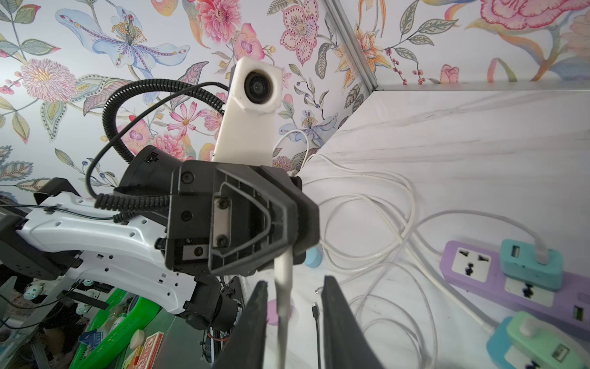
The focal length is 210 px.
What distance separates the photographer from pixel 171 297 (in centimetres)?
38.3

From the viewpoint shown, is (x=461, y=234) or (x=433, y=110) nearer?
(x=461, y=234)

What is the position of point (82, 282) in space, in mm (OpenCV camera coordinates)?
(-319, 154, 320)

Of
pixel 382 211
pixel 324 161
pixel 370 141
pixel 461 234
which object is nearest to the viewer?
pixel 461 234

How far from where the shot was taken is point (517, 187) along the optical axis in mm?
307

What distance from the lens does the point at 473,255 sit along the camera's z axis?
0.268 meters

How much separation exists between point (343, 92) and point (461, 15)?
0.375m

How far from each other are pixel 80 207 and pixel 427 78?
79.7 centimetres

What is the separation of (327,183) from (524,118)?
1.292 feet

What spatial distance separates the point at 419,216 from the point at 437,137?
186 mm

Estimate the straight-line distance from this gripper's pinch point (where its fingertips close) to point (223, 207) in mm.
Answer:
55

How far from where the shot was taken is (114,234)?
0.247 meters

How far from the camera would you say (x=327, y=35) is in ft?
2.225

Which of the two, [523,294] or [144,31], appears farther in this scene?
[144,31]

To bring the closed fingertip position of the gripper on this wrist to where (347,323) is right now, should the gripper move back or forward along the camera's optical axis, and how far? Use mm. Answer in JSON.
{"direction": "back", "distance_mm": 27}

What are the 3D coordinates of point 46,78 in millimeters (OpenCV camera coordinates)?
(-566, -215, 481)

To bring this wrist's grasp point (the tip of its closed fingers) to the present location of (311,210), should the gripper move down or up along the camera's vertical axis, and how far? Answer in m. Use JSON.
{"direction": "up", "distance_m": 0.037}

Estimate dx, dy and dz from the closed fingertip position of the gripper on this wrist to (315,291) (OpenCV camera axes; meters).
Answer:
(0.054, 0.161, 0.313)

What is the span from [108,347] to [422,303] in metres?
0.990

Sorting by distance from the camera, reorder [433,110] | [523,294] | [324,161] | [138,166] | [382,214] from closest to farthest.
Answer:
[138,166]
[523,294]
[382,214]
[433,110]
[324,161]

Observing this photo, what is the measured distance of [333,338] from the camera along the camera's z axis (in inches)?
2.68

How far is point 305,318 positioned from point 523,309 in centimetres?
30.1

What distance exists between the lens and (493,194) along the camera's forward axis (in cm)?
32.1

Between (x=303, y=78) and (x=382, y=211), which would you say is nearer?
(x=382, y=211)

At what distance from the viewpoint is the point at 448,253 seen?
28.7 centimetres

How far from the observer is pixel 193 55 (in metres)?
0.566

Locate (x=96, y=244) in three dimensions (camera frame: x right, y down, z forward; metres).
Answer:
(-0.232, 0.077, 0.250)
